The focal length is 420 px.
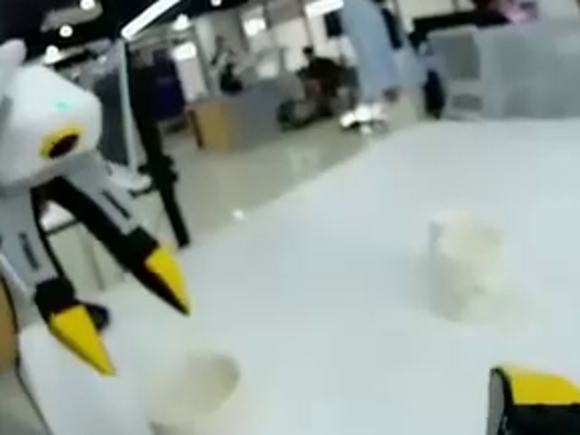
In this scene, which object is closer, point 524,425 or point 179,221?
point 524,425

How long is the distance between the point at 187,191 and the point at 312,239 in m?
3.732

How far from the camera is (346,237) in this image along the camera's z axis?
26.14 inches

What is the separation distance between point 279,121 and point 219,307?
5.232m

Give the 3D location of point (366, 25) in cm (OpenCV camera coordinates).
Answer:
(46.7, -109.9, 226.9)

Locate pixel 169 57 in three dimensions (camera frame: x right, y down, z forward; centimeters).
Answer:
(-161.4, -219.2, 536.5)

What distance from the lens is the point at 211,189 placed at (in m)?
4.112

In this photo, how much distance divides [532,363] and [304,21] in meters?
5.783

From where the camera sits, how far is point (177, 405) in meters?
0.251

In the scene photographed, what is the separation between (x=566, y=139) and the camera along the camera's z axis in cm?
80.0

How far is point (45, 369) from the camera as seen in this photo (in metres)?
0.472

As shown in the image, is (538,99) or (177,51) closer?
(538,99)

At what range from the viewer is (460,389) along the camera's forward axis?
0.324 meters

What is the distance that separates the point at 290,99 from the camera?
561.2 centimetres

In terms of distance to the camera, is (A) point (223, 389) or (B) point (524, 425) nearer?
(B) point (524, 425)

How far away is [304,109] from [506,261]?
5.373m

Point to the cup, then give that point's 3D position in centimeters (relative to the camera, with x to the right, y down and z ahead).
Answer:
(466, 261), at (16.5, 4.3, 37.3)

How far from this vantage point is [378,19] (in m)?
2.260
